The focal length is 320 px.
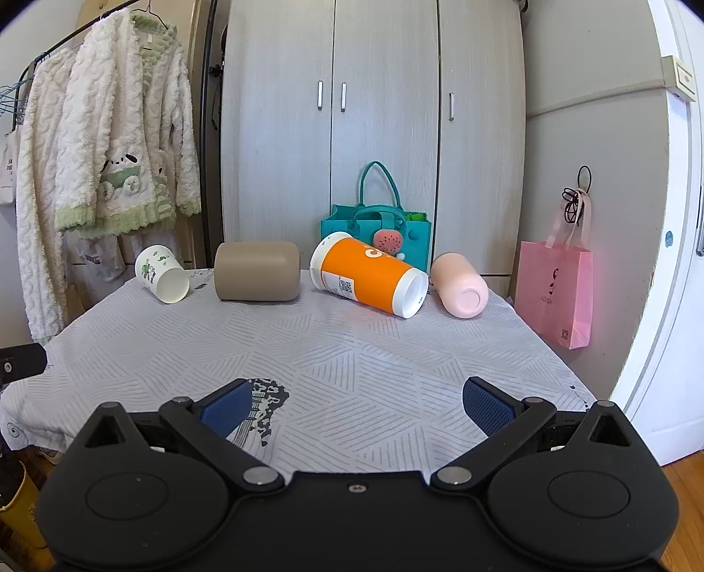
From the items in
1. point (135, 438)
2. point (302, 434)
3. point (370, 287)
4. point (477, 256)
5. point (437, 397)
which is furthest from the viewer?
point (477, 256)

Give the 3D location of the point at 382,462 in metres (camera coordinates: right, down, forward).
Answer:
(0.017, 0.098, 0.191)

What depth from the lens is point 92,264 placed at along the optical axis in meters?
1.026

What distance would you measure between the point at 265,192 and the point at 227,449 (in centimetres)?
102.7

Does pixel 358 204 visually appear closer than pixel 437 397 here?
No

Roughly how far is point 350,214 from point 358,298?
1.978 feet

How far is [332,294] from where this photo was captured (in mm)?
452

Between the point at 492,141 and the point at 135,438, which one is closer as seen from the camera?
the point at 135,438

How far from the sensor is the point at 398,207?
3.279ft

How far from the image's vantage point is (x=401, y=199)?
1.034 m

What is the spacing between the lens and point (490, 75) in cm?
88.4

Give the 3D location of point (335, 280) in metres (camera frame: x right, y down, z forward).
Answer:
(-0.026, -0.033, 0.413)

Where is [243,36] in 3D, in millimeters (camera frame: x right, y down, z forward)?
(-367, -877, 740)

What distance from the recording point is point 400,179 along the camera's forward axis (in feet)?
3.304

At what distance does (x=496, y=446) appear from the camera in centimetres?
6.4

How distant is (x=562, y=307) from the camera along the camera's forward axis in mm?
775

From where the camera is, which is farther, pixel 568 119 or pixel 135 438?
pixel 568 119

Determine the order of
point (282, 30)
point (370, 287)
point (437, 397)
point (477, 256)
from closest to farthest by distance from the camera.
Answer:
point (437, 397), point (370, 287), point (282, 30), point (477, 256)

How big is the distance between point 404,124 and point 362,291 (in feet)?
2.632

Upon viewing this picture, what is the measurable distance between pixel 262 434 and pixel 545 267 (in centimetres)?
93.9

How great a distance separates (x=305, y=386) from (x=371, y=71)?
1.016m

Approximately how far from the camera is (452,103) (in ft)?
3.018

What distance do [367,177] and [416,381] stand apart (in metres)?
0.857
